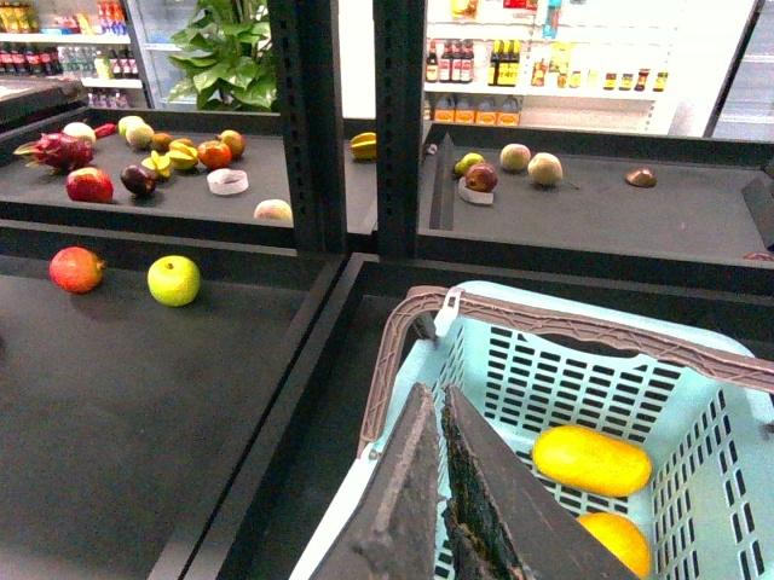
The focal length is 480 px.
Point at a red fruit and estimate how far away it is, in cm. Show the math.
Position in the image: (76, 268)
Opposite edges: (65, 291), (87, 249)
Span in the image = sqrt((87 - 65)^2 + (291 - 249)^2) = 47 px
True span ≈ 8.1 cm
Distance = focal length * true span / span in the image = 480 * 8.1 / 47 = 82.7 cm
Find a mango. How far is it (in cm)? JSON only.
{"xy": [593, 458], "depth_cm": 49.9}
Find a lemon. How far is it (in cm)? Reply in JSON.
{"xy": [617, 540], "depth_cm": 42.9}
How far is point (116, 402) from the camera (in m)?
0.64
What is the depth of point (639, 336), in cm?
28.0
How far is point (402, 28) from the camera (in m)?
0.62
